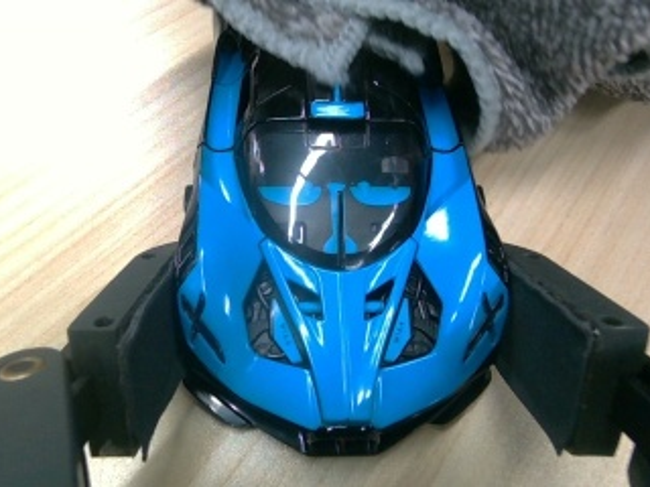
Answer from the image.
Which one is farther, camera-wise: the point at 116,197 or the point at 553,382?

The point at 116,197

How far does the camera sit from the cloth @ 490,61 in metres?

Around 0.101 m

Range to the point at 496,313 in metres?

Around 0.082 m

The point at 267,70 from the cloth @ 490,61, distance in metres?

Around 0.050 m

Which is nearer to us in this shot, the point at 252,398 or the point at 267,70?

The point at 252,398

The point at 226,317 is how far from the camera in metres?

Around 0.075 m

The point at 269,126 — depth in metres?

Around 0.089 m

